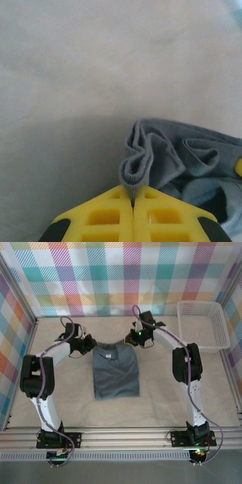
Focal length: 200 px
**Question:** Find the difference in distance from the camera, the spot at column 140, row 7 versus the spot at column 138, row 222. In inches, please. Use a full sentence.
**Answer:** From the camera, the spot at column 140, row 7 is more distant than the spot at column 138, row 222 by 5.6 inches.

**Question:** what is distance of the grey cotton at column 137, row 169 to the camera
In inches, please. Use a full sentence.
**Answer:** In camera coordinates, the grey cotton at column 137, row 169 has a depth of 3.4 inches.

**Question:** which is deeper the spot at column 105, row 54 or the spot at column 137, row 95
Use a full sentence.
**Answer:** Given the spot at column 105, row 54 and the spot at column 137, row 95, the farther one from the lens is the spot at column 137, row 95.

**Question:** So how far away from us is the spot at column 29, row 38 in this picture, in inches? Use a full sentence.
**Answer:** Measured from the camera, the spot at column 29, row 38 is 5.4 inches away.

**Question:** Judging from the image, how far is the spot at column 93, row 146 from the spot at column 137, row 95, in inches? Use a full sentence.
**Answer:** The straight-line distance between the spot at column 93, row 146 and the spot at column 137, row 95 is 2.8 inches.

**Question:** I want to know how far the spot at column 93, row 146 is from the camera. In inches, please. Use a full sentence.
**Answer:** In this image, the depth of the spot at column 93, row 146 is roughly 6.9 inches.

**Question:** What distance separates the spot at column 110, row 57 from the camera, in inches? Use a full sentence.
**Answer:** The scene depth at the spot at column 110, row 57 is 7.2 inches.

